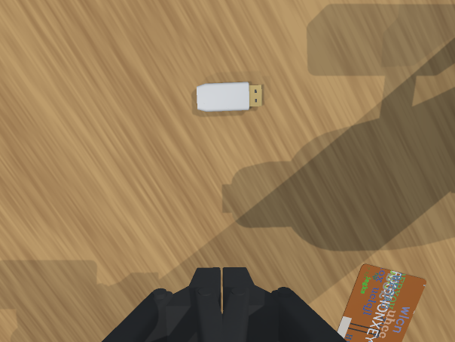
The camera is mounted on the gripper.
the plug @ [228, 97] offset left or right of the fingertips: right: 0.5 centimeters
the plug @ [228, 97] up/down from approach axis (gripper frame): up: 8.1 centimeters
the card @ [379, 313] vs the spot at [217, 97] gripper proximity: the spot at [217, 97]
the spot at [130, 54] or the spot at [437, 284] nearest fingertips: the spot at [130, 54]
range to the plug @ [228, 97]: 23.5 centimeters
